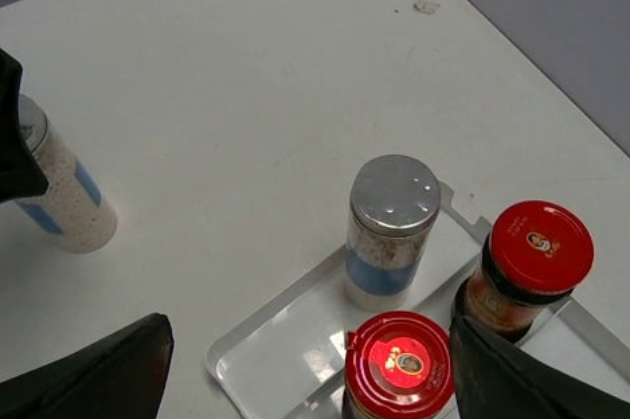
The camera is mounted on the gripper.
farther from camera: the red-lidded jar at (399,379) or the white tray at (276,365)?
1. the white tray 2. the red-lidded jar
1.
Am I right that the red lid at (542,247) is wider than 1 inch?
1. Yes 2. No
1.
